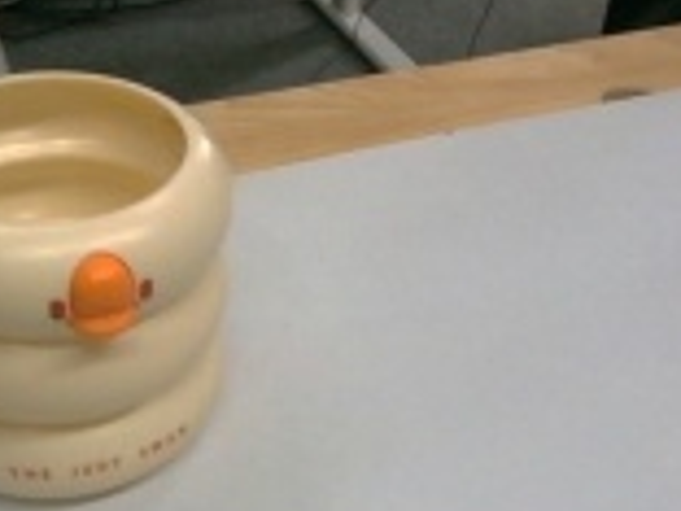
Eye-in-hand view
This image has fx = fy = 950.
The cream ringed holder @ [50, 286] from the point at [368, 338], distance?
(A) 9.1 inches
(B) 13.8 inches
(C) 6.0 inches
C

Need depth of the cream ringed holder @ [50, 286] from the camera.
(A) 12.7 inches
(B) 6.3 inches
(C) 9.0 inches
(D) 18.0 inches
C

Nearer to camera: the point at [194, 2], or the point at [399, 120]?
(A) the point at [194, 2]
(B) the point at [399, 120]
B

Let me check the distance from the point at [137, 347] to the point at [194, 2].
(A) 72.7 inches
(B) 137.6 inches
A

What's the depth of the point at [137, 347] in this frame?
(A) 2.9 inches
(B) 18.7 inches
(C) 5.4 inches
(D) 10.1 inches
D

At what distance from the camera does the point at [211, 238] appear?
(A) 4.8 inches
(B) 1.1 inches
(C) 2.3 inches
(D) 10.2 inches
D

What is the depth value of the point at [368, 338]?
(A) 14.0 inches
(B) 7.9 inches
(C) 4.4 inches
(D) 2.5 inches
A

